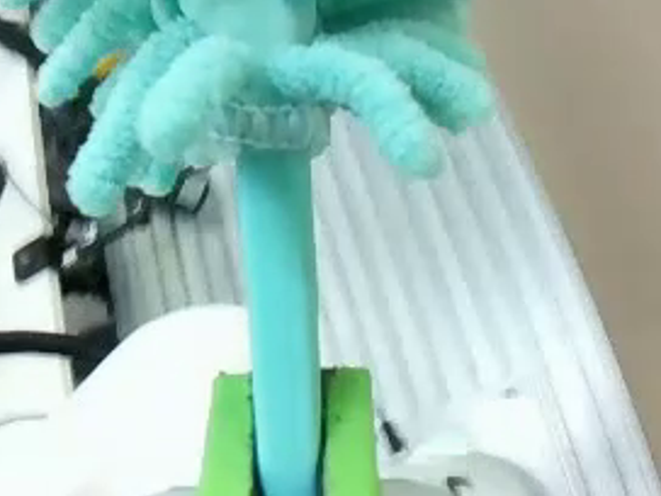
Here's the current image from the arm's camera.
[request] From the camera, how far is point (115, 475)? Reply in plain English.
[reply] Point (115, 475) lies at roughly 37.4 centimeters from the camera.
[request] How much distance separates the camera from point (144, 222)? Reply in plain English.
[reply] The photo places point (144, 222) at a depth of 97.4 centimeters.
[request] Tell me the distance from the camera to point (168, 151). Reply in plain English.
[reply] The z-distance from the camera to point (168, 151) is 10.2 centimeters.
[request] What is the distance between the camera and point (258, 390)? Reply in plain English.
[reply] Looking through the camera, point (258, 390) is about 11.9 centimeters away.
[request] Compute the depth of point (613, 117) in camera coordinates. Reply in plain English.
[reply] Seen from the camera, point (613, 117) lies at a depth of 60.1 centimeters.
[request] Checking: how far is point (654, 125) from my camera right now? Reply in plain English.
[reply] The photo places point (654, 125) at a depth of 58.3 centimeters.
